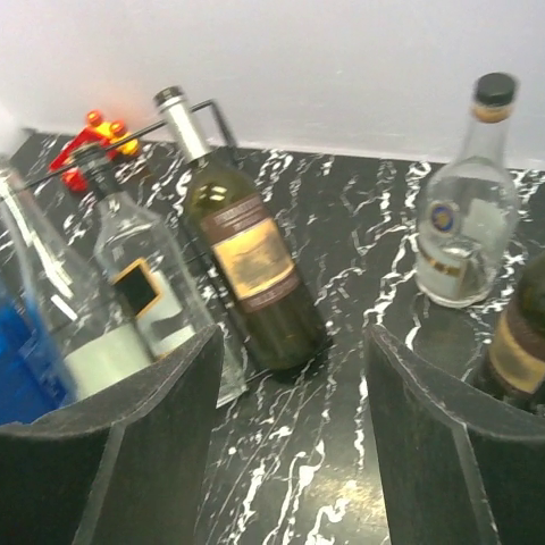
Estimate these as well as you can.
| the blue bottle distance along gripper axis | 111 millimeters |
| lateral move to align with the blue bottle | left by 256 millimeters |
